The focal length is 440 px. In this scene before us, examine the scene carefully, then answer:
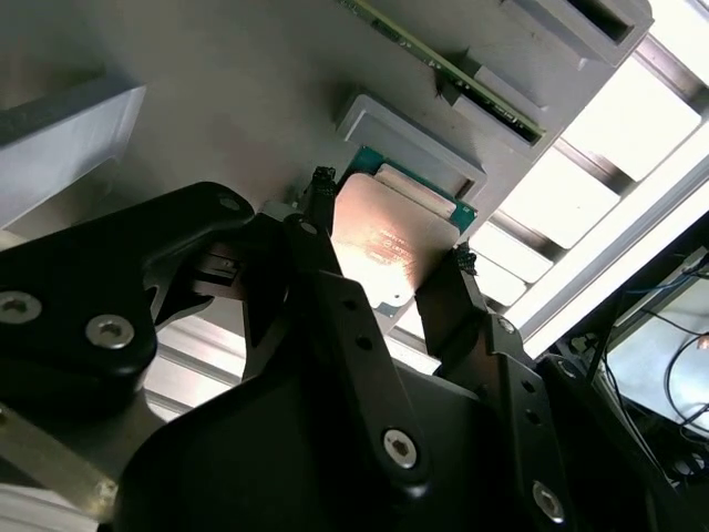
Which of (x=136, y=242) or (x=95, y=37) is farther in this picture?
(x=95, y=37)

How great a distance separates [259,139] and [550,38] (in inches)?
4.29

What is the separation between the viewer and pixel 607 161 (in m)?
0.180

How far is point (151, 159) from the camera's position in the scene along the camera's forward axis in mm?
175

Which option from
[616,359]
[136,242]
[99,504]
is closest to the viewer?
[99,504]

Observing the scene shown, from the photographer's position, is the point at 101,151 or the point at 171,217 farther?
the point at 101,151

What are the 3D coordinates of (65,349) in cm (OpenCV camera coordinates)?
(-4.0, 1.2, 6.0)

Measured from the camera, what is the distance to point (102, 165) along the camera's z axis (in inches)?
6.94

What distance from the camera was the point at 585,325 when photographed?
1260mm

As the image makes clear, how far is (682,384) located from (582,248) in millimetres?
1429

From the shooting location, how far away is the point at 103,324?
0.066 meters

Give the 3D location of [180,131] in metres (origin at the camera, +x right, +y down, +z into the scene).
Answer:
(-0.067, -0.051, 0.169)

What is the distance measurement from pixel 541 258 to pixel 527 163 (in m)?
0.053

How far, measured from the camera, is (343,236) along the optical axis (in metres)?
0.144

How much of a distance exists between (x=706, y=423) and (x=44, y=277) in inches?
71.94

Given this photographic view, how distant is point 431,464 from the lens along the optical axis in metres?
0.063

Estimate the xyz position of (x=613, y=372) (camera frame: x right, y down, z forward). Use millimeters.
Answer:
(751, 314, 1256)

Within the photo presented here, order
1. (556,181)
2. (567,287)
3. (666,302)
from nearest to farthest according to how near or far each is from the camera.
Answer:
(556,181) → (567,287) → (666,302)

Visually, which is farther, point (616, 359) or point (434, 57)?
point (616, 359)

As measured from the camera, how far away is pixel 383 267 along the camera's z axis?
5.93 inches

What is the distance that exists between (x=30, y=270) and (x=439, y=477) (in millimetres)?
72

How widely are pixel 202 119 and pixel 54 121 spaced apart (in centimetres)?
5.6

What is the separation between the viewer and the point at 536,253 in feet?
0.671
